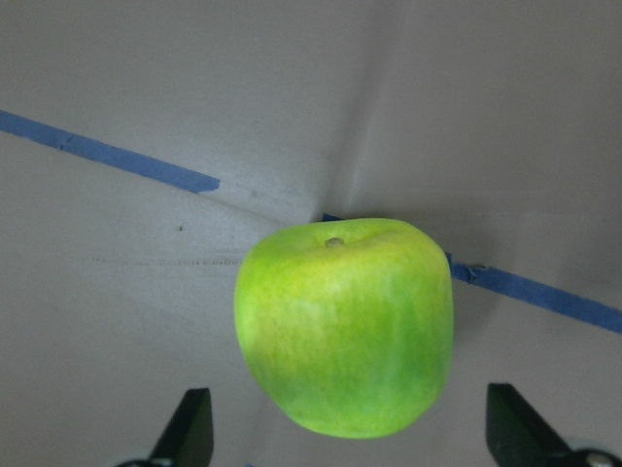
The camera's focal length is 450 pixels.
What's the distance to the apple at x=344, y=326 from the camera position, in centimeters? 13.8
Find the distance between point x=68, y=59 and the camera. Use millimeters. 216
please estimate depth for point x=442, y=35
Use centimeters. 18.2
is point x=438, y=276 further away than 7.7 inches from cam no
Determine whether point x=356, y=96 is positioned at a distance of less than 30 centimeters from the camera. yes
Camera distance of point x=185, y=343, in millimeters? 233
